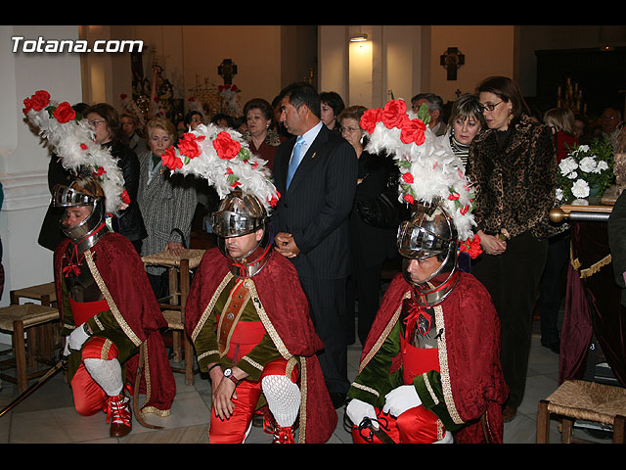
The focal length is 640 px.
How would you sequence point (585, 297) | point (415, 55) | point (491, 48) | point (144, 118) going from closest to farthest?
point (585, 297)
point (415, 55)
point (144, 118)
point (491, 48)

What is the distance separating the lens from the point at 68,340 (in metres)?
4.00

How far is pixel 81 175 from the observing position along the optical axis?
3.99m

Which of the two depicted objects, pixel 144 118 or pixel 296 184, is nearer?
pixel 296 184

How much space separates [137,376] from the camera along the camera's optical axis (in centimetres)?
399

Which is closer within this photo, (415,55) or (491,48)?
(415,55)

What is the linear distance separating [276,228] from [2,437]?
209 cm

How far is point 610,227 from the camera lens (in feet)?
9.53

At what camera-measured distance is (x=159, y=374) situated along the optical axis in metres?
4.15

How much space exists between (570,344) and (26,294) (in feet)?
12.9

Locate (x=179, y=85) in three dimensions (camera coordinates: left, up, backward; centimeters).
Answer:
(300, 335, -1445)

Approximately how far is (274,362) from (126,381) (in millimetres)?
1397

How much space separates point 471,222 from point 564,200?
3.40ft

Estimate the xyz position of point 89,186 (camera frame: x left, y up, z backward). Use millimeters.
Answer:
(1351, 293, -3895)

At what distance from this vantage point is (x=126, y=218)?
5047 millimetres

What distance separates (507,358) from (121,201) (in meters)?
2.62

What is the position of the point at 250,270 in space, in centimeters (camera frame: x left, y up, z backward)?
(33, -19, -343)

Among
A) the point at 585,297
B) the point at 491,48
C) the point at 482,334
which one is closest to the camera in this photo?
the point at 482,334

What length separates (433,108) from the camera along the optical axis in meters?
5.25

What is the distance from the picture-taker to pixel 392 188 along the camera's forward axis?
4.72 m

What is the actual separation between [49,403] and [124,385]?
0.66m

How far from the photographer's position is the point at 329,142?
3.99 m
